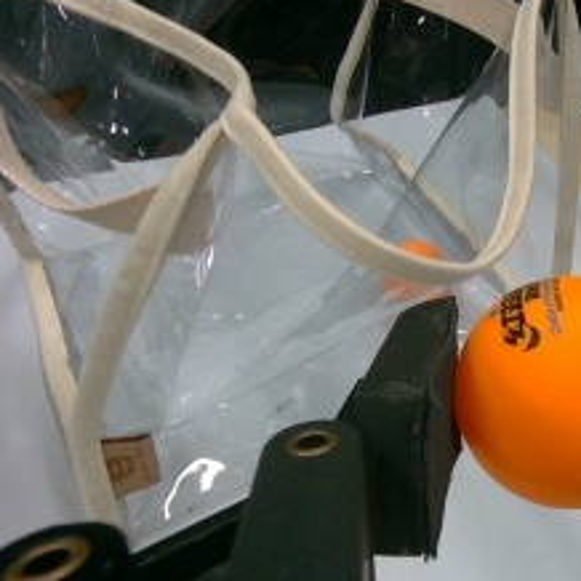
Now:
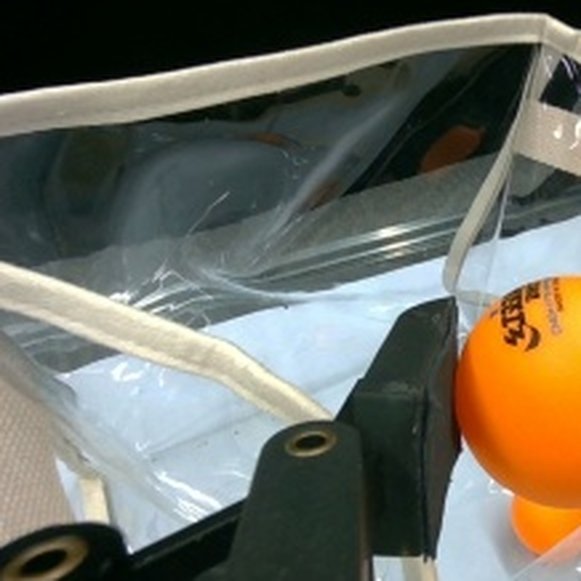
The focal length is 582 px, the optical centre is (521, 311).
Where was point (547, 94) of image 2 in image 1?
out of view
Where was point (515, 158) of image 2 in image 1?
[381, 0]
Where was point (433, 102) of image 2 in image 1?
out of view
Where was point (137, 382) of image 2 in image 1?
hidden
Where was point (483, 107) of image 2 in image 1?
out of view
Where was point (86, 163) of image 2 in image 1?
out of view
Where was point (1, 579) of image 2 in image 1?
on the gripper
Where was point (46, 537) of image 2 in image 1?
on the gripper
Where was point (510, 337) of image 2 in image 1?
on the gripper
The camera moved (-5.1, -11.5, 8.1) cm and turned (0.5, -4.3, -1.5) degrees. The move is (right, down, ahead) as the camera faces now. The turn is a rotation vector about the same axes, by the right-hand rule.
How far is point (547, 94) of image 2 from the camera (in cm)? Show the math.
Same point in image 1: out of view, so can't triangulate
Estimated depth ≈ 25.8 cm
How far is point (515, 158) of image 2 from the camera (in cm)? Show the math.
Same point in image 1: (381, 0)
Lens distortion: small
Without the rotation = (381, 0) rotated by (-0.5, 4.3, 1.5) degrees = (435, 8)
Parallax in y = 8 - 158 = -150 px
Pixels from centre = 8 - 311 = -303 px
Depth = (focal length · move down - pixels from centre · move ahead) / parallax = (582 · (-11.5) - (-303) · 8.1) / (-150) = (-6693 - (-2454.3)) / (-150) = -4238.7 / (-150) = 28.3 cm
